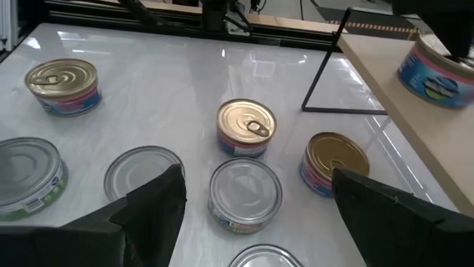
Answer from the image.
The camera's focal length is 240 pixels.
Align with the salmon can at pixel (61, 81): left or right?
Left, I think.
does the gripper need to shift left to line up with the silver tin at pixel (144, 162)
yes
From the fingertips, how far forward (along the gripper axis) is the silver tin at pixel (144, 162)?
That'd be 6.2 in.
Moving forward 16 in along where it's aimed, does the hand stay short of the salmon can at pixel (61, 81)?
no
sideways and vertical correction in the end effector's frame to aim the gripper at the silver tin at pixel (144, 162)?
Go 4.9 in to the left and 2.9 in down.
